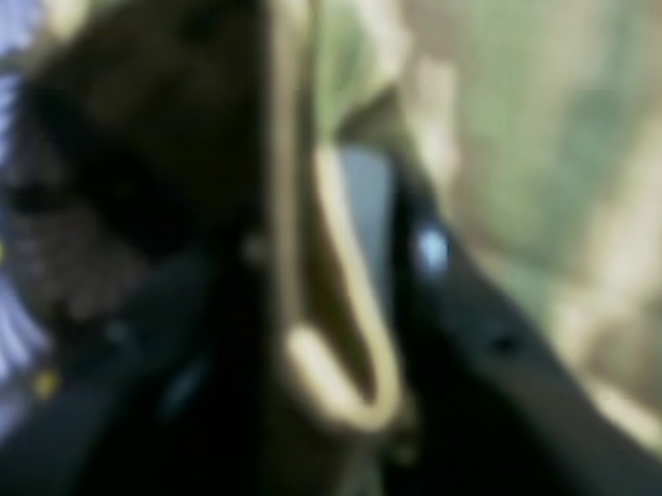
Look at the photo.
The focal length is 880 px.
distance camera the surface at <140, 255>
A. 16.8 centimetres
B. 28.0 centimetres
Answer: A.
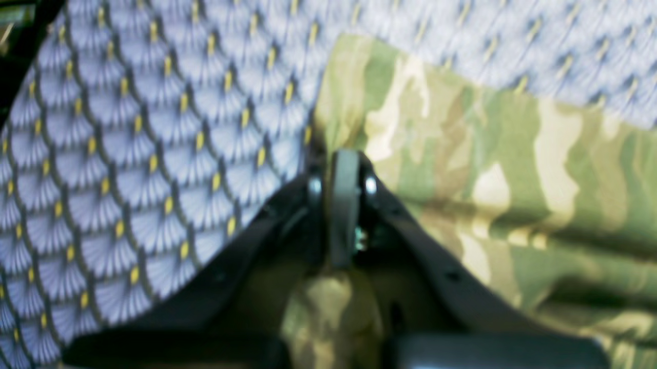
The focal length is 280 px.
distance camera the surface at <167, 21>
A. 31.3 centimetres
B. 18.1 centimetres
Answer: B.
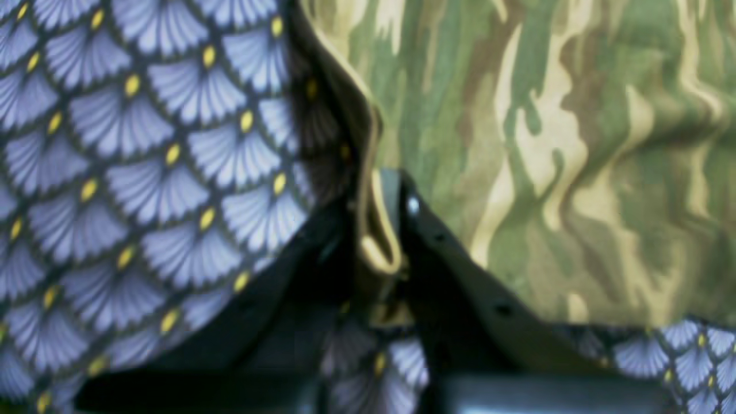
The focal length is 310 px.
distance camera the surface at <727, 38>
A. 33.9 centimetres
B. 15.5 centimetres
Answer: B.
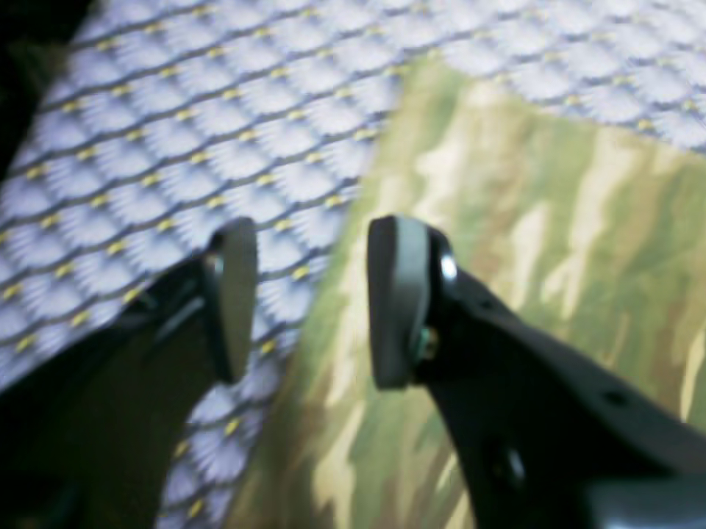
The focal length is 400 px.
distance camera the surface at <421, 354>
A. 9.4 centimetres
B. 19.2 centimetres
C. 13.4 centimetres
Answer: A.
